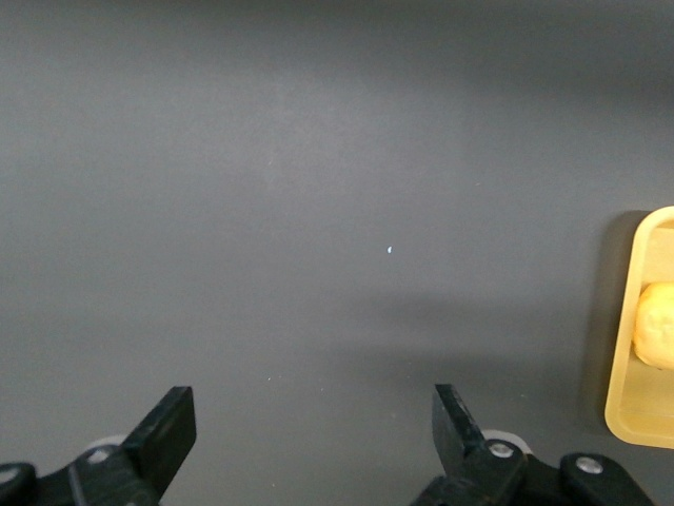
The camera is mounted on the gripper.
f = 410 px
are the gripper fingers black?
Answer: yes, they are
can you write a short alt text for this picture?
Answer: a robot gripper over a grey surface, with a yellow tray holding a rounded yellow item at the right edge.
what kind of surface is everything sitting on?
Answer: a plain grey surface
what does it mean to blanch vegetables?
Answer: boil them briefly, then chill in ice water
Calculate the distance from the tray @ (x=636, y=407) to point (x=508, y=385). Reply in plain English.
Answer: A string stretched from the tray @ (x=636, y=407) to point (x=508, y=385) would measure 146 millimeters.
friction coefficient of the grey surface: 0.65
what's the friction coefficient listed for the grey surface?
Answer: 0.65
